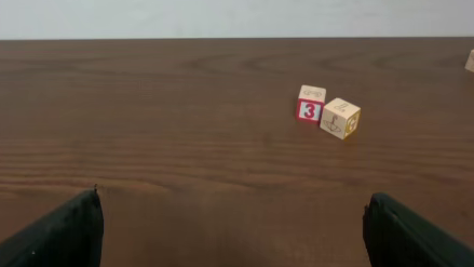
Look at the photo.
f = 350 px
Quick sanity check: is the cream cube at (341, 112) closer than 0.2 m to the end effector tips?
no

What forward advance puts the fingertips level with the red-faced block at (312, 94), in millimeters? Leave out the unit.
288

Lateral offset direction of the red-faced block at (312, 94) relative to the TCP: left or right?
right

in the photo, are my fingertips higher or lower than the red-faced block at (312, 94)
lower

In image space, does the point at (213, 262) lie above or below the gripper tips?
below

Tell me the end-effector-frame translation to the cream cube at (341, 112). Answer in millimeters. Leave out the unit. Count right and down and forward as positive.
[114, 118, 253]

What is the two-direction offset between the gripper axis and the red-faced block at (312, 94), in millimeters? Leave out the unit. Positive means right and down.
[90, 114]

